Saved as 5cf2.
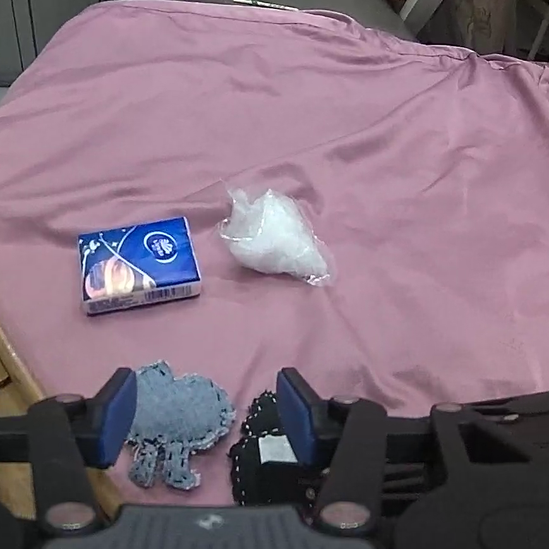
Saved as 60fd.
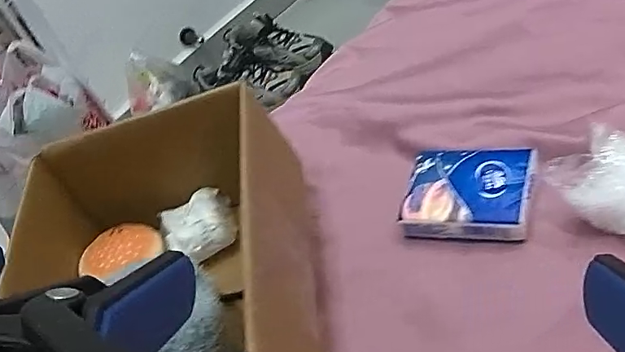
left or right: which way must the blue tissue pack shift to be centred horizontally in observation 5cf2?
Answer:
right
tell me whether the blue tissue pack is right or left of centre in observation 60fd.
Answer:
right
